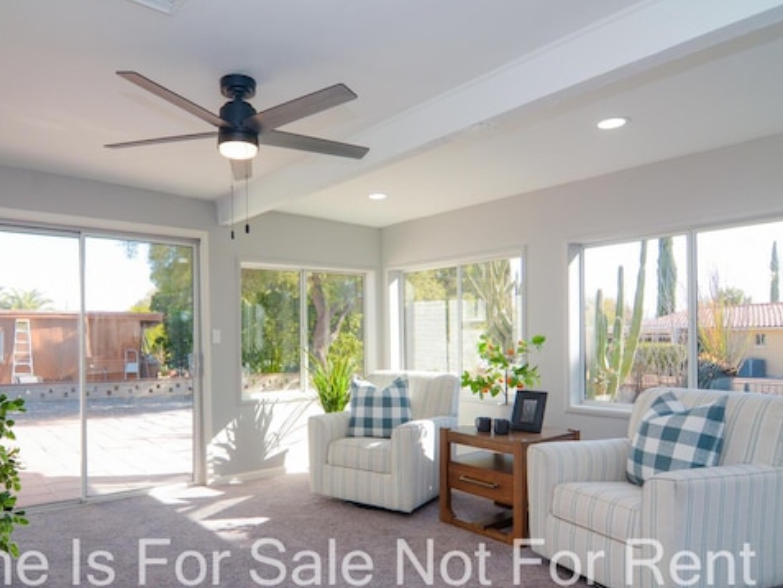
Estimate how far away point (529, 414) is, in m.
3.72
